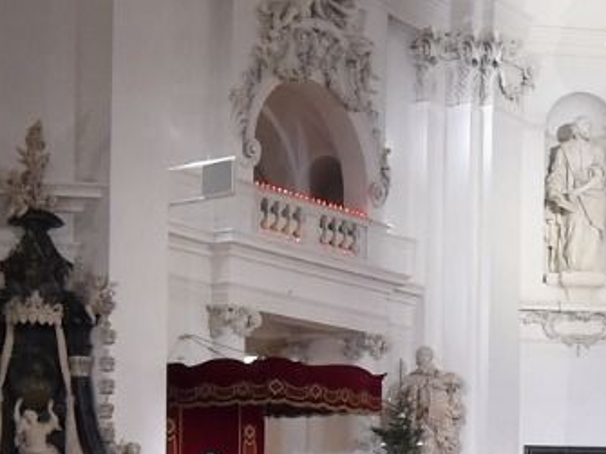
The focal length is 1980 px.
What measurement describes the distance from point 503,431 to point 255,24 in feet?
16.8

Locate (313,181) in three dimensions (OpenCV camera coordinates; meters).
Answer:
(0.11, -0.44, 19.25)

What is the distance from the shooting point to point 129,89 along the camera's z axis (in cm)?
1511

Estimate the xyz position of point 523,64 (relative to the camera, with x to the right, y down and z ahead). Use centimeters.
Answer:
(226, -166, 2028)

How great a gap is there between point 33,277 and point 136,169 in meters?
1.50

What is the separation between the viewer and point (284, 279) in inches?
669

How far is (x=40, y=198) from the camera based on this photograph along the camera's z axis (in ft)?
47.0

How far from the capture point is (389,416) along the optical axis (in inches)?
718

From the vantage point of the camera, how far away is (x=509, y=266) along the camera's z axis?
773 inches

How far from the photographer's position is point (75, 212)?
14.9m

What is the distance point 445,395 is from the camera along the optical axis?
18543 millimetres

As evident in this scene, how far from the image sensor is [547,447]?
65.5 ft

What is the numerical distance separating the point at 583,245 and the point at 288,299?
447 centimetres

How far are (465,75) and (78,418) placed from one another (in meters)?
6.68

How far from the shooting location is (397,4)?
61.5ft

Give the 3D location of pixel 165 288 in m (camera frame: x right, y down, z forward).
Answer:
(-1.07, 0.48, 15.42)

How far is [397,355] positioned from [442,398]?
588 millimetres
